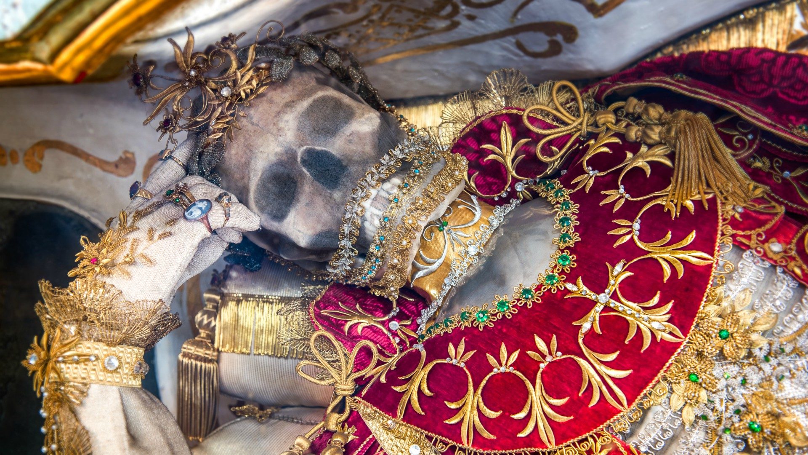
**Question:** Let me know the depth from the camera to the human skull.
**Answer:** Roughly 44.9 cm.

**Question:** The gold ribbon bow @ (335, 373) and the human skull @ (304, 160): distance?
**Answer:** approx 15.1 cm

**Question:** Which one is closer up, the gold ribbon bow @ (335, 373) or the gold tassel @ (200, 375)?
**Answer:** The gold ribbon bow is the nearer one.

